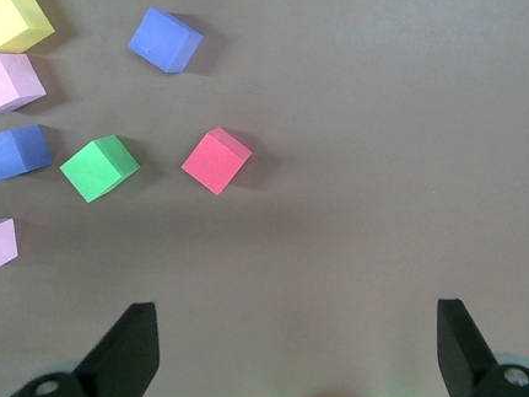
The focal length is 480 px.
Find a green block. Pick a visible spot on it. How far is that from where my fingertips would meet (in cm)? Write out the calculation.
Where the fingertips would meet: at (298, 309), depth ~ 16.4 cm
Green block: at (103, 164), depth ~ 61.9 cm
Ahead = object depth - fingertip depth = 61.9 - 16.4 = 45.5 cm
Right of the fingertips ~ -28.5 cm
Down from the fingertips ~ -2.3 cm
Distance = sqrt(ahead**2 + right**2 + down**2) = sqrt(45.5**2 + (-28.5)**2 + (-2.3)**2) = 53.7 cm
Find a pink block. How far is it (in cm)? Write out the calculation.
Location: (219, 155)
Opposite edges: (199, 181), (233, 138)
Span in pixels = sqrt((233 - 199)**2 + (181 - 138)**2) = 55 px
Actual span ~ 7.1 cm
Distance = focal length * actual span / span in pixels = 480 * 7.1 / 55 = 62.0 cm
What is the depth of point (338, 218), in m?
0.68
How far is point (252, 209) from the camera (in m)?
0.69
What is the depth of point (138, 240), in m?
0.70
